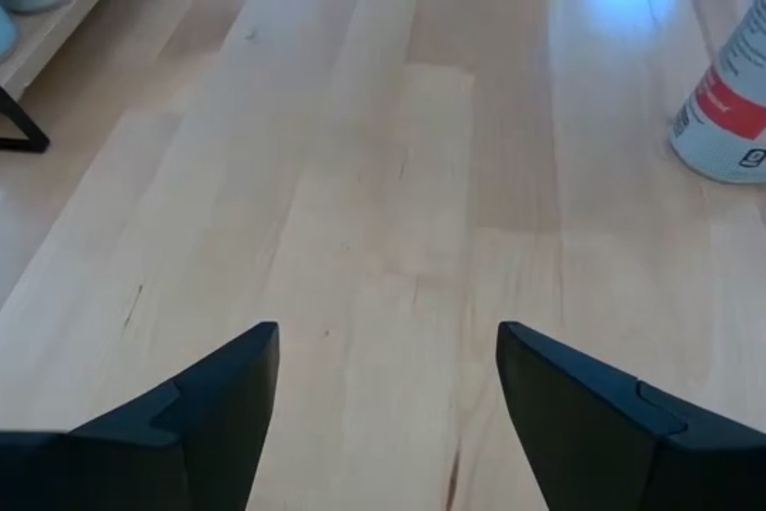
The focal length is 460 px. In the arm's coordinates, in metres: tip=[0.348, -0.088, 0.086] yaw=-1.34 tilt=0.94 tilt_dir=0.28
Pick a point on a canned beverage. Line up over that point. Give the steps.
Canned beverage: pixel (731, 135)
Going straight down, the gripper lands at: (386, 435)
Gap right in the picture: about 0.167 m
Gap up in the picture: about 0.120 m
Picture right, in the arm's axes = (cos(yaw), sin(yaw)) = (cos(-1.34), sin(-1.34)) = (0.229, -0.973)
Picture up, in the arm's axes = (-sin(yaw), cos(yaw)) = (0.973, 0.229)
Move = gap right * picture right + gap up * picture up = 0.167 * (0.229, -0.973) + 0.120 * (0.973, 0.229) = (0.155, -0.135) m
Goal = tip + move = (0.348, -0.088) + (0.155, -0.135) = (0.503, -0.223) m
Length of the move = sqrt(0.155^2 + (-0.135)^2) = 0.206 m
Lined up before the move (within 0.02 m)? 0.206 >= 0.02, so no
